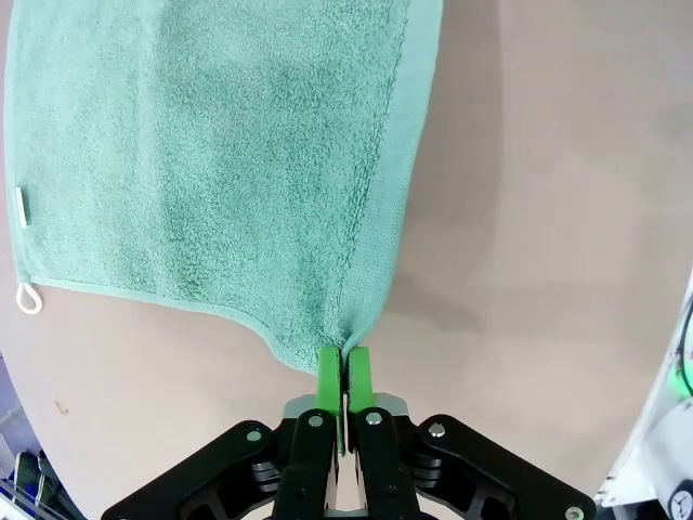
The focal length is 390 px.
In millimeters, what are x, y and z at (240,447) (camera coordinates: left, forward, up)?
(27, 92, -47)

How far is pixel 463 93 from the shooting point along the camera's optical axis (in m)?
0.165

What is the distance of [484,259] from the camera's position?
18.9cm

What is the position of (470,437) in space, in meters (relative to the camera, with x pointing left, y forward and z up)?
(-0.033, 0.094, -0.045)

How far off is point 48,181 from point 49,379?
0.203 metres

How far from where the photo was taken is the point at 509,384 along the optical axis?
0.208 meters

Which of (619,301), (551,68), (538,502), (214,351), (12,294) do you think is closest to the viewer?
(538,502)

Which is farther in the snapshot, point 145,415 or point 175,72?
point 145,415

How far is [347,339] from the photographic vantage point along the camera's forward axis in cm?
15.1

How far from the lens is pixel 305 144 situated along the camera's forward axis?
7.23 inches

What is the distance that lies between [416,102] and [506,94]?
4.8cm

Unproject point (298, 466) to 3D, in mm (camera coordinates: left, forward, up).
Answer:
(11, 85, -47)

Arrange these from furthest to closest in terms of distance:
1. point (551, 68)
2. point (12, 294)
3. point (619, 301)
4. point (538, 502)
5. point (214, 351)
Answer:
1. point (12, 294)
2. point (214, 351)
3. point (619, 301)
4. point (551, 68)
5. point (538, 502)

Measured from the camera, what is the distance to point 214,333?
9.18 inches

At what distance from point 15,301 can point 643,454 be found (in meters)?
0.698

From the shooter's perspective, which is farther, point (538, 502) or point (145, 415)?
point (145, 415)

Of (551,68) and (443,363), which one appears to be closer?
(551,68)

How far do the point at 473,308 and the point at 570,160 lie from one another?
90mm

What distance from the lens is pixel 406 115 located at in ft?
0.504

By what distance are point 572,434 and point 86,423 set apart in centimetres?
41.5

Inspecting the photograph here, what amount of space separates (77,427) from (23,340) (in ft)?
0.340

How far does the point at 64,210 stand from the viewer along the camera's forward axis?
0.749 ft

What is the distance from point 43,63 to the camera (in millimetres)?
195
